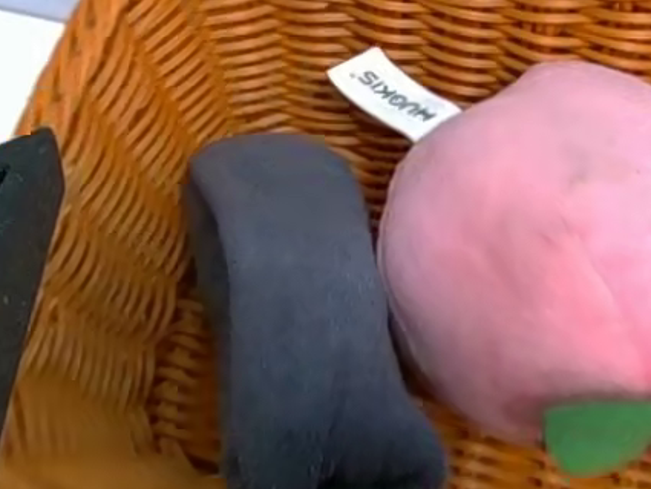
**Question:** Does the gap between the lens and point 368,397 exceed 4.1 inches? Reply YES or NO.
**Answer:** YES

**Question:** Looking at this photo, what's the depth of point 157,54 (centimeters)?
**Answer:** 30.2 centimeters

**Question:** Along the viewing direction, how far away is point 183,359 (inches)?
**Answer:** 12.1 inches

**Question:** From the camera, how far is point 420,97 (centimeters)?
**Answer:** 30.6 centimeters

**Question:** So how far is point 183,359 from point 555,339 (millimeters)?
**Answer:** 125 millimeters

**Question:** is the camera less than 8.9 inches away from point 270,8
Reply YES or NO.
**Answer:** NO

